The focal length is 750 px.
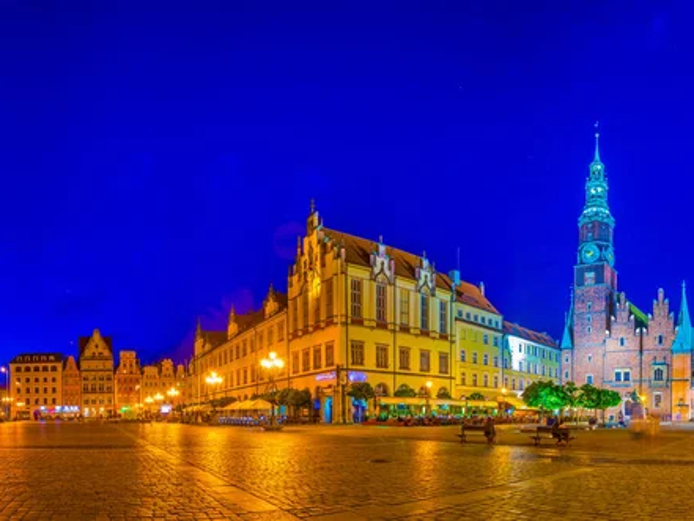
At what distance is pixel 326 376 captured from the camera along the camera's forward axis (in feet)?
222

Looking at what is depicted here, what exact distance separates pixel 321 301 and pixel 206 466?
168 feet

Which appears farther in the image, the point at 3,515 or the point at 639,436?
the point at 639,436

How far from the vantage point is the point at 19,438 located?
41055mm

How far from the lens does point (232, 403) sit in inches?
3019

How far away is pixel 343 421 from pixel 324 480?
50.4 metres

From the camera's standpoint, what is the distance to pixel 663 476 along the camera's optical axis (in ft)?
54.6

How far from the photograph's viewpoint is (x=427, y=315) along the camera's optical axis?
7672cm

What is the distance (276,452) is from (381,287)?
46310mm

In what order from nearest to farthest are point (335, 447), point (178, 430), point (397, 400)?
point (335, 447)
point (178, 430)
point (397, 400)

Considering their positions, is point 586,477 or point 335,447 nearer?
point 586,477

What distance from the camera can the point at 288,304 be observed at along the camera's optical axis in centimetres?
7984

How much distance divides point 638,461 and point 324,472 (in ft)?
29.8

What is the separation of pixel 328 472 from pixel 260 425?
1691 inches

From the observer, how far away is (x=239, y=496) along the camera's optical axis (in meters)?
13.4

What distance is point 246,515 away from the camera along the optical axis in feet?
37.4

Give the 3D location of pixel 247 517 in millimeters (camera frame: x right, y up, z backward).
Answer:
(-1461, -3799, -11253)

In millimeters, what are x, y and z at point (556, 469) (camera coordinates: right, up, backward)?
(5094, -5102, -18102)

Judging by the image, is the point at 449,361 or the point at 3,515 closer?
the point at 3,515

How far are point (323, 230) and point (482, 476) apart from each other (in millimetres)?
57962

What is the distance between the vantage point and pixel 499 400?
256 feet

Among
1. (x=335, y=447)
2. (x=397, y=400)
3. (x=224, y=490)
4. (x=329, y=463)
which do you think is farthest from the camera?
(x=397, y=400)

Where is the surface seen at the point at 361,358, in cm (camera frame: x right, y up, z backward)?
(130, -884, -6815)
